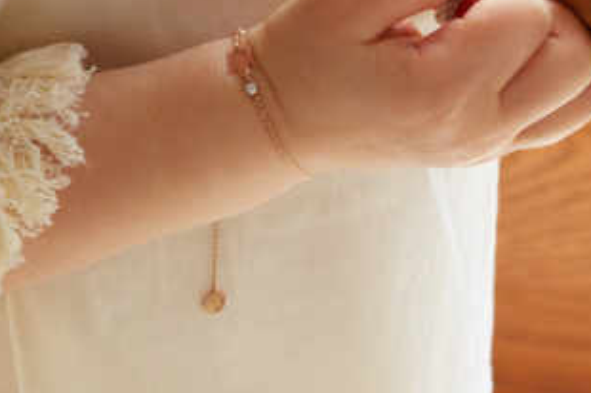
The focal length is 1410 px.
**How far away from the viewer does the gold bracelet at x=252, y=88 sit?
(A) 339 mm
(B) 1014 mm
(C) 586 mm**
A

